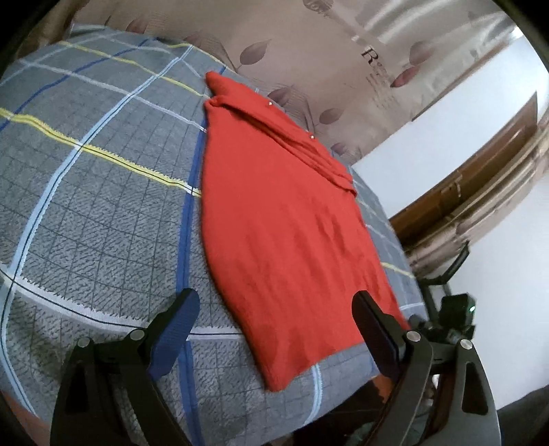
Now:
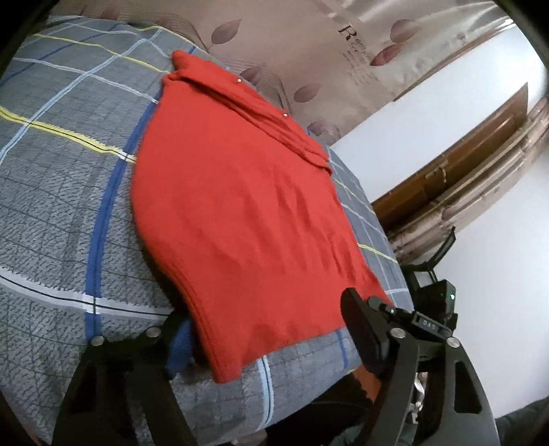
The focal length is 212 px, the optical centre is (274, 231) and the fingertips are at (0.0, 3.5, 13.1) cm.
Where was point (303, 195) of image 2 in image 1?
[337, 220]
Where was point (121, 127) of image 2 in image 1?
[181, 159]
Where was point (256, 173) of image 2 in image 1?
[297, 201]
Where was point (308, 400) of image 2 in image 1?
[342, 400]
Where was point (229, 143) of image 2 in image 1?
[274, 174]
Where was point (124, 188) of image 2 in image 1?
[196, 223]
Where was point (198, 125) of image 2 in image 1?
[246, 155]
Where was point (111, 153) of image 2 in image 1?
[178, 186]
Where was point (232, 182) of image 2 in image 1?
[282, 213]
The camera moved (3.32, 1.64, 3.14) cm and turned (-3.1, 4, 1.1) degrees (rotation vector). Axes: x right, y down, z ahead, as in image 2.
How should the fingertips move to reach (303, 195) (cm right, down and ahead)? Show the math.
In image 1: (337, 220)
Lens distortion: too large to triangulate
Depth ≈ 29.0 cm
Right of the camera ≈ 4.0 cm
Down from the camera ≈ -5.1 cm
From the fingertips = (right, down, depth) - fingertips = (4.0, -5.1, 29.0) - (0.0, 3.5, 13.1) = (4.0, -8.6, 15.9) cm
Is that point where the fingertips would close? no
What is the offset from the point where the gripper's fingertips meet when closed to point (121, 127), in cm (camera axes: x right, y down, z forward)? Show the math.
In image 1: (181, 159)
Lens distortion: too large to triangulate
Depth ≈ 13.0 cm
Right of the camera ≈ -13.2 cm
Down from the camera ≈ -9.0 cm
From the fingertips = (right, down, depth) - fingertips = (-13.2, -9.0, 13.0) - (0.0, 3.5, 13.1) = (-13.2, -12.5, -0.1) cm
Is that point where the fingertips would close? no
